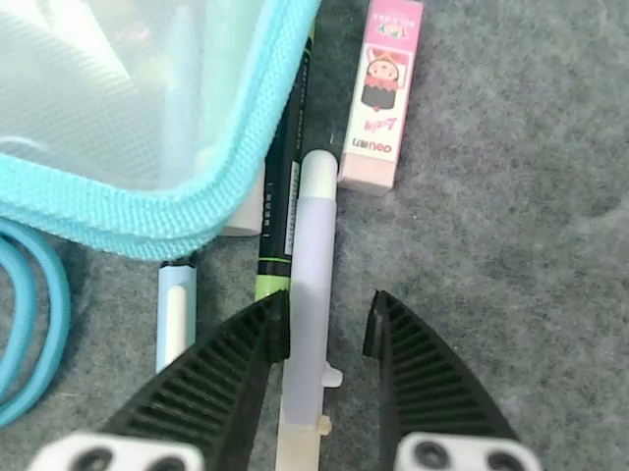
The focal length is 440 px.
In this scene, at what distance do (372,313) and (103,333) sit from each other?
0.260ft

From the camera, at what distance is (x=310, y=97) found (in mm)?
142

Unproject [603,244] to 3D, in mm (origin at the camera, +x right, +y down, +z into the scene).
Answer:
(91, 3, 144)

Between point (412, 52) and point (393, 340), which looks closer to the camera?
point (393, 340)

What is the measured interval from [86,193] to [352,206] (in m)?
0.074

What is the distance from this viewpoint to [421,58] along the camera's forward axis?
0.480 ft

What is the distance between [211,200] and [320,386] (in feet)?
0.206

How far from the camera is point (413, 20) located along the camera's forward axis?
13.3cm

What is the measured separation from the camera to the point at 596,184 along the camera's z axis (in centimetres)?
14.6

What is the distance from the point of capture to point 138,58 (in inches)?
5.32

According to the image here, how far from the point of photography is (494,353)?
13.7cm

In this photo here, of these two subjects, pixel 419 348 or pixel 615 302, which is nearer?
pixel 419 348

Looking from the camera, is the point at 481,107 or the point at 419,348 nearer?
the point at 419,348

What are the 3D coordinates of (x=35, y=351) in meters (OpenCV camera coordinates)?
(-0.084, 0.034, 0.129)

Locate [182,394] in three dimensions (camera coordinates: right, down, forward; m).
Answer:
(-0.028, 0.032, 0.088)

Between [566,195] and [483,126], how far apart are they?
0.035m

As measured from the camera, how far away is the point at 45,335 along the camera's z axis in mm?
130

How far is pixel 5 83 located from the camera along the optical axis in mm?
133

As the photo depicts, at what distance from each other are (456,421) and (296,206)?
0.241 feet

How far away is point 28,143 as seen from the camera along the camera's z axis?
13.2 centimetres

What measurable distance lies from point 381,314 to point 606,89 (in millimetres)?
113
